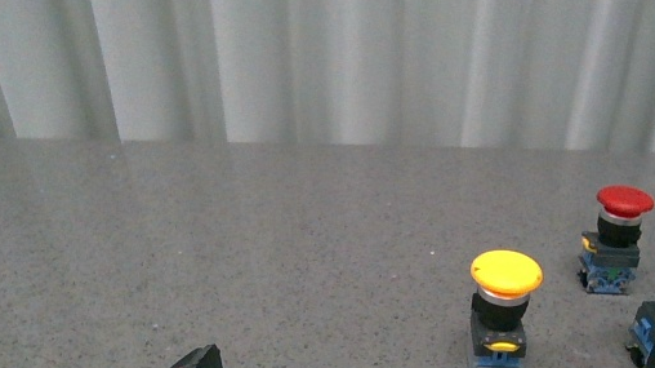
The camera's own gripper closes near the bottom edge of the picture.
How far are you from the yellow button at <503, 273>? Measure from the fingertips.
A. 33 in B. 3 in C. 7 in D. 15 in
C
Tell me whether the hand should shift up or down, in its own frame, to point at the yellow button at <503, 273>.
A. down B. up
A
